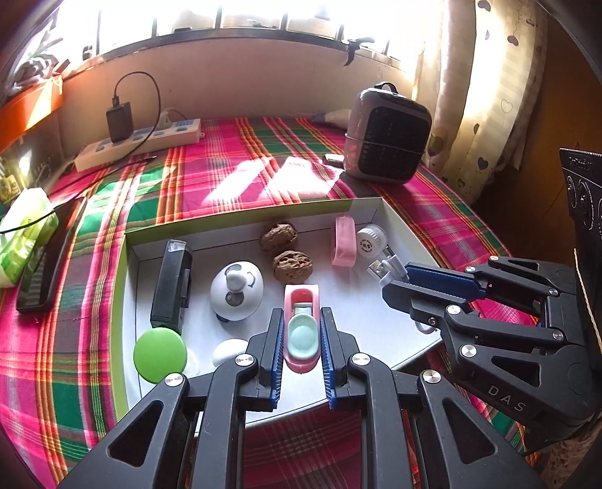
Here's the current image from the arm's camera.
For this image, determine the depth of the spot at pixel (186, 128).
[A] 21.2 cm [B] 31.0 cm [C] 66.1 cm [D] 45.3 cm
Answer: [B]
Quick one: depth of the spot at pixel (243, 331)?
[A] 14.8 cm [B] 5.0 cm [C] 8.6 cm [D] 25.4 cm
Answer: [A]
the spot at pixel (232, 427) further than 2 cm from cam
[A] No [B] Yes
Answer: [B]
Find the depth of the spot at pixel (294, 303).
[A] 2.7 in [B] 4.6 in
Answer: [B]
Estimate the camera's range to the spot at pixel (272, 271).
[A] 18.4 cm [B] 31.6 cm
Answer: [A]
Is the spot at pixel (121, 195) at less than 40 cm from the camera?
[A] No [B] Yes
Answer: [B]
